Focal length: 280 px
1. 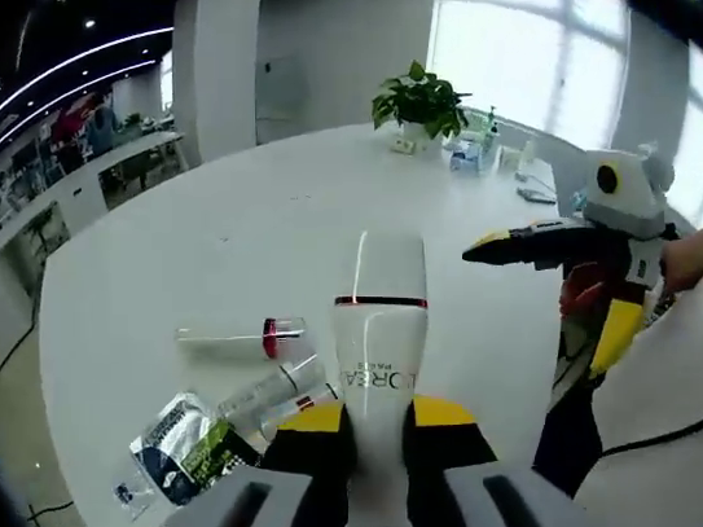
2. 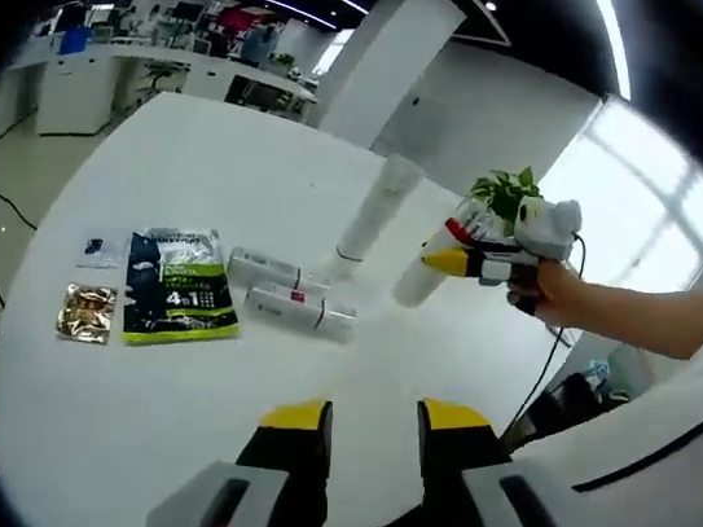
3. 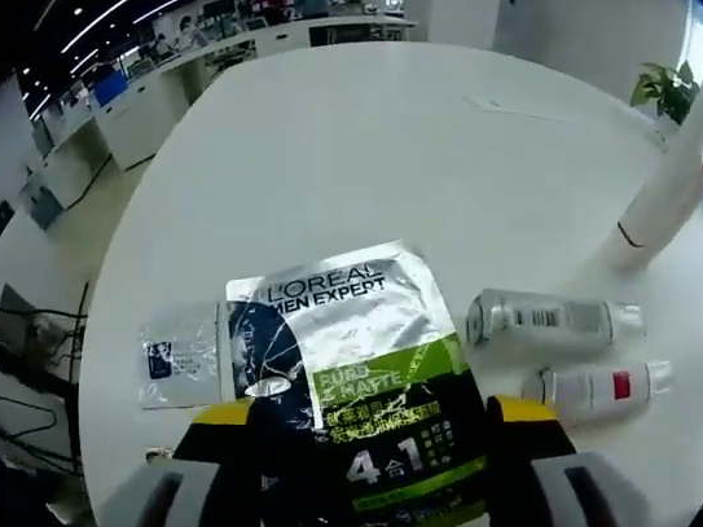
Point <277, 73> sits 44.4 cm from the camera.
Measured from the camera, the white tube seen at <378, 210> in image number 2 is 33.9 cm away.
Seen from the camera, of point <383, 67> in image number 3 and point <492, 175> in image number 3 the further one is point <383, 67> in image number 3.
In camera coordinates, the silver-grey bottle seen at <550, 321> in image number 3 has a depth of 10.1 cm.
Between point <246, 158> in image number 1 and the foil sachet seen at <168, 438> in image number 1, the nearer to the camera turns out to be the foil sachet seen at <168, 438> in image number 1.
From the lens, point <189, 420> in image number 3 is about 11.2 cm away.
